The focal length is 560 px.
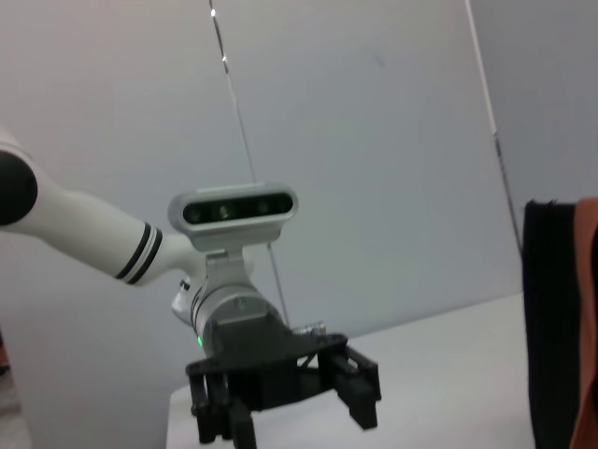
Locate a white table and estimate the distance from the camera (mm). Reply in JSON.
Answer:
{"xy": [448, 374], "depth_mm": 711}

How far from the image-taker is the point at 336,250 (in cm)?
92.9

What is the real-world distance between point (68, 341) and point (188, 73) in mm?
452

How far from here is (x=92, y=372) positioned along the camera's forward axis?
88.0cm

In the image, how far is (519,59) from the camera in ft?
2.93

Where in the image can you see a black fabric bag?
(553,326)

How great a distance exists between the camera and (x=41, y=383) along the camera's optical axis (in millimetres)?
870

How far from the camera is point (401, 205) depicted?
37.17 inches

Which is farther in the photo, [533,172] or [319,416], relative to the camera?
[533,172]

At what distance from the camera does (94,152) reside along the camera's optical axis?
0.87m

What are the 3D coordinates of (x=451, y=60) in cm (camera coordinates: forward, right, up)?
(95.0, 24.4, 27.5)

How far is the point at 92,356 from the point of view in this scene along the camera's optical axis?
87.9 cm

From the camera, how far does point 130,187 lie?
2.873 feet

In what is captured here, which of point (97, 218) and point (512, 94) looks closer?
point (97, 218)

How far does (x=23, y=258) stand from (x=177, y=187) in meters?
0.25

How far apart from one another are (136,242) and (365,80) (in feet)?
1.71

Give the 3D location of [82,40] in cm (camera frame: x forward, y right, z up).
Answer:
(86.0, -33.6, 27.8)

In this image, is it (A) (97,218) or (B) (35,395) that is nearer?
(A) (97,218)

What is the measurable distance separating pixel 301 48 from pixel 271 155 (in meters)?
0.18
